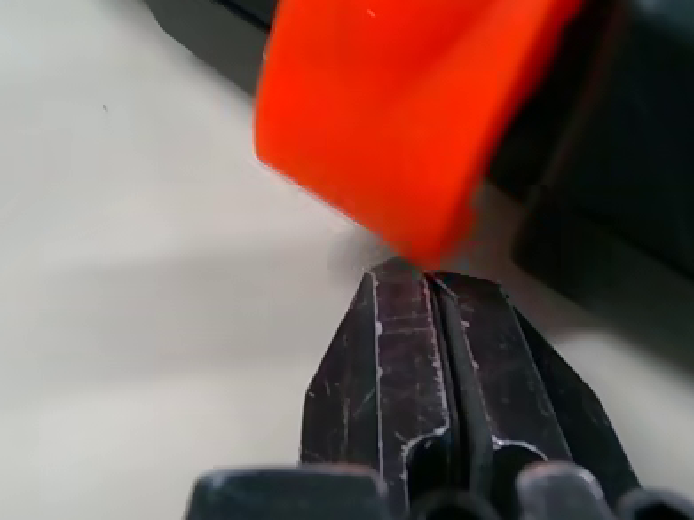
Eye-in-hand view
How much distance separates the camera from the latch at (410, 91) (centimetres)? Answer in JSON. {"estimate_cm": 7.6}
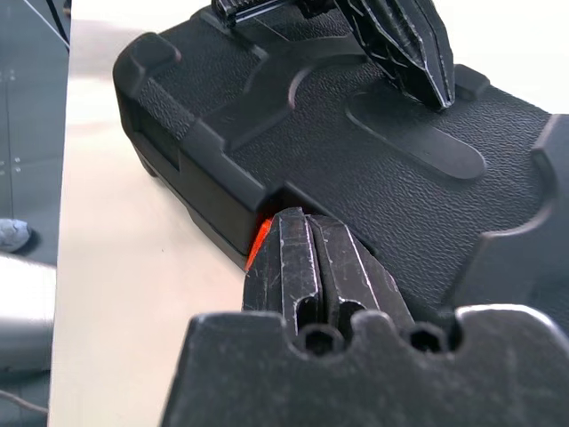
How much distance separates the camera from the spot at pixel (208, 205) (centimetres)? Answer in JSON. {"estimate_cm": 14.4}
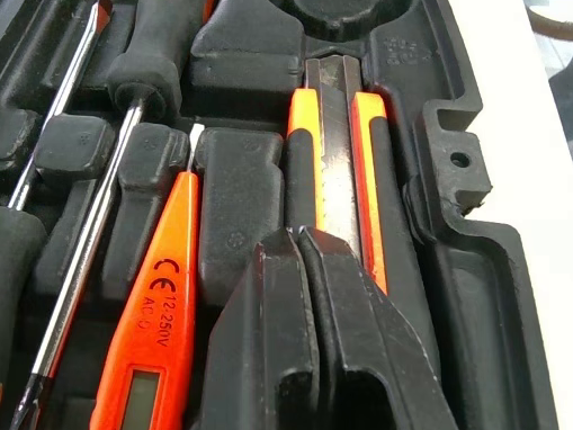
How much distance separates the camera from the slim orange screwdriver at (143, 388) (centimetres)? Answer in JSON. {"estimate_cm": 8.4}
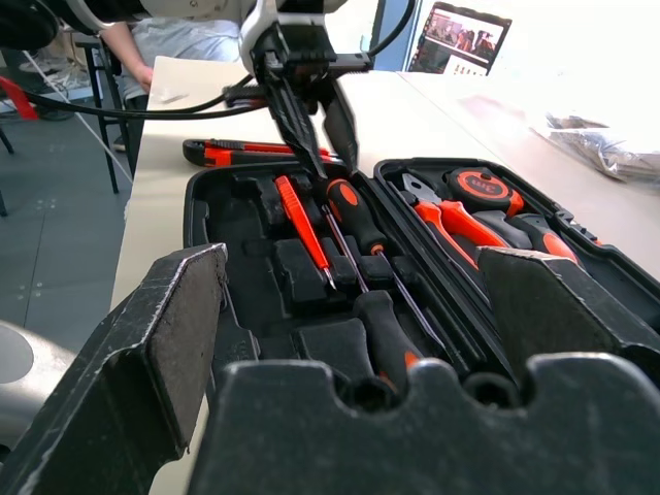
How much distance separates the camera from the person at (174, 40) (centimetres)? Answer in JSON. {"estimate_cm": 110.8}
